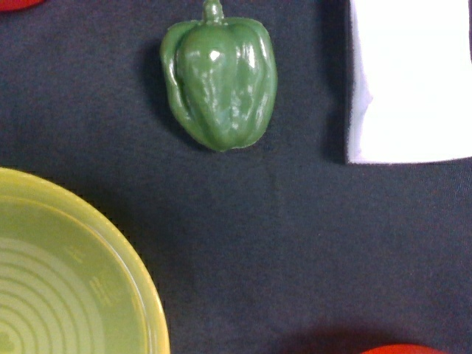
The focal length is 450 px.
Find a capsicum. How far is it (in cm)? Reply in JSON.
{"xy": [220, 80], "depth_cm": 18.9}
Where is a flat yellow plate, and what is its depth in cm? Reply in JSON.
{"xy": [66, 273], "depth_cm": 22.7}
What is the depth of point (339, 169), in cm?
22.9
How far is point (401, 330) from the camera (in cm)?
22.9
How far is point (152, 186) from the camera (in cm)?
22.9
